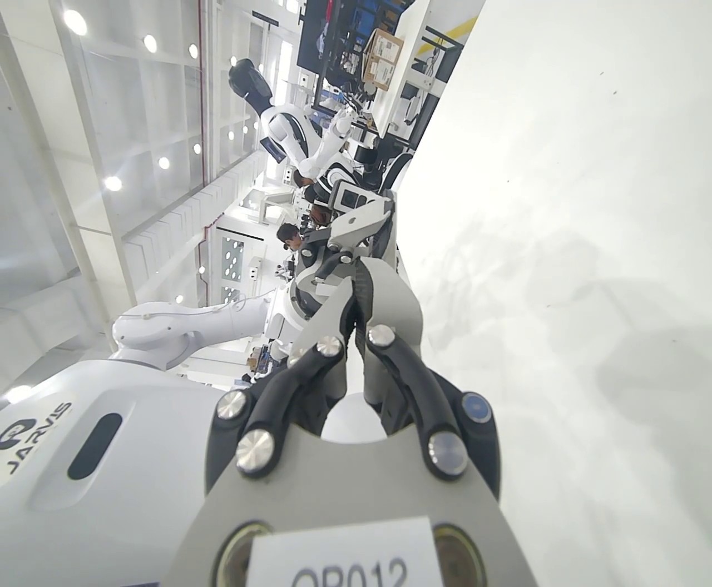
Of the spot at (409,27) and the spot at (189,113), which lies nearer to the camera?
The spot at (409,27)
What distance is the spot at (570,25) from the camera at? Measure in m. No need to be exact.
Roughly 0.2 meters
Camera-to-spot at (293,32) range? Measure in m. No need to be exact.
Roughly 4.8 meters
Give me the range from the camera to the spot at (600,14). Measure in m. No need to be exact.
Roughly 0.2 meters
Estimate the camera's range to the spot at (252,45). Measure in m. No need to be exact.
Roughly 5.0 meters
Determine the distance from the spot at (600,14) to the spot at (252,45). Measure in m. No need to be exact.
Roughly 7.0 meters
